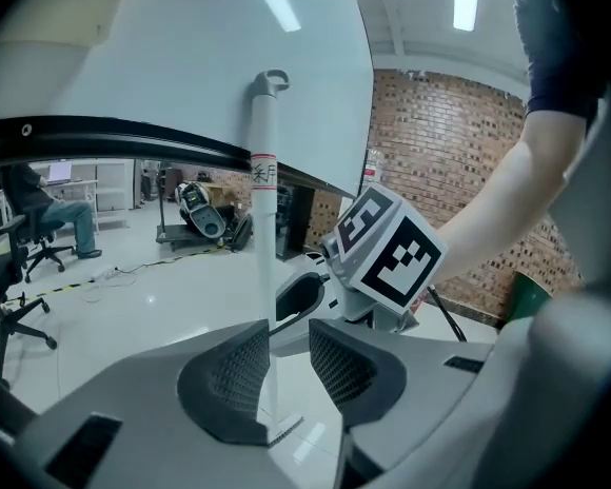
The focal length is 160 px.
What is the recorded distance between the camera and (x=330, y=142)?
30.9cm

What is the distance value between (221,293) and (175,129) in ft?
4.057

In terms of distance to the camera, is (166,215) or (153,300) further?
(166,215)

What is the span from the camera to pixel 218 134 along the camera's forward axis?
10.0 centimetres

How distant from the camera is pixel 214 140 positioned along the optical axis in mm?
99

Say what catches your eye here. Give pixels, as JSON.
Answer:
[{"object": "handle", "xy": [263, 215]}]

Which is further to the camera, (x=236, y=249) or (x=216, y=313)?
(x=236, y=249)

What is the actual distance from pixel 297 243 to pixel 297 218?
32.2 cm

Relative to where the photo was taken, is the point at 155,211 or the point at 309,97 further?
the point at 155,211

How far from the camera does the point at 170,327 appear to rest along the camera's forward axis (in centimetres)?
68.7

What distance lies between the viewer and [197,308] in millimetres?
891

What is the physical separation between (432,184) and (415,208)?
0.914 ft

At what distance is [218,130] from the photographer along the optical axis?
0.098 meters

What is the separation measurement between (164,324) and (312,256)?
130.4 centimetres

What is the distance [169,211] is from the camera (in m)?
2.484

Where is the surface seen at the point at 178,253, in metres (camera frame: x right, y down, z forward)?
(-1.324, 0.105, 1.368)

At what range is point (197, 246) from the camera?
5.256ft

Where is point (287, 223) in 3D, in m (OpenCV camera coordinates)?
(-0.194, -0.218, 1.657)
